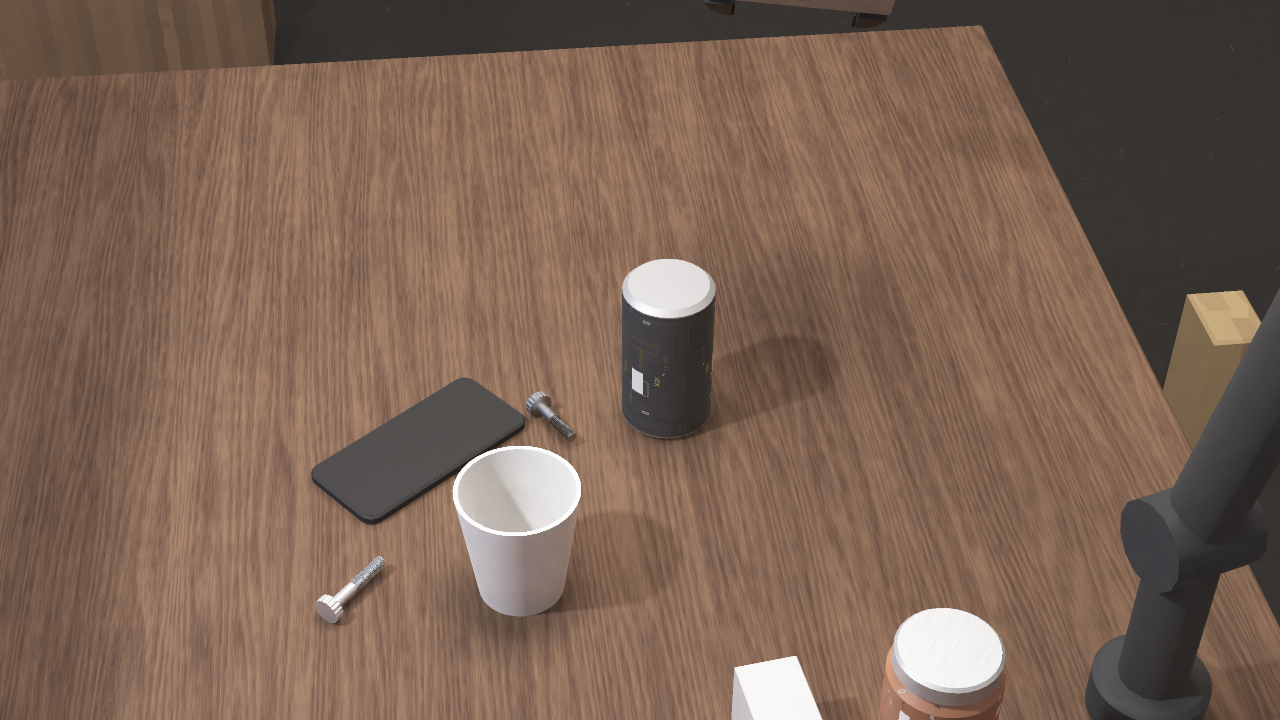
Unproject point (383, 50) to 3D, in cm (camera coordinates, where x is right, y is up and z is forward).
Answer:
(-44.1, 53.2, 324.5)

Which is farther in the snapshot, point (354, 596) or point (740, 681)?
point (354, 596)

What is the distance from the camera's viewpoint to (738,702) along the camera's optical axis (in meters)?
1.163

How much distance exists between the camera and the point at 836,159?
5.456 ft

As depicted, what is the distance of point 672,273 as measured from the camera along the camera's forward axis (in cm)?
134.0

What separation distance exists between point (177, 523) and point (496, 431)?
235 millimetres

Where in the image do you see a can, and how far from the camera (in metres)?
[667, 347], 1.326 metres

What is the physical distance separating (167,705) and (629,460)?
0.370 metres

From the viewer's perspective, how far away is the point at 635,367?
4.431 feet

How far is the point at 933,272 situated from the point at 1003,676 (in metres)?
0.540

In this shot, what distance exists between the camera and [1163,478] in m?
1.360

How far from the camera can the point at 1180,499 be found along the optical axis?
1.060 metres

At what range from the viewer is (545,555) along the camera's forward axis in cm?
121.2

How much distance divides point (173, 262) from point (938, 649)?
774 mm

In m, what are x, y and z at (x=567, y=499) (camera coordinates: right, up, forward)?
(-0.048, -0.092, 1.246)

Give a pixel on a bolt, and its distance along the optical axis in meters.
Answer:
(334, 604), 1.240 meters

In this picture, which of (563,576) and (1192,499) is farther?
(563,576)

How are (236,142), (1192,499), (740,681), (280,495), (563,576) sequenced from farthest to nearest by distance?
(236,142) > (280,495) > (563,576) > (740,681) > (1192,499)

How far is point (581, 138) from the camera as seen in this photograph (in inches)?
66.36
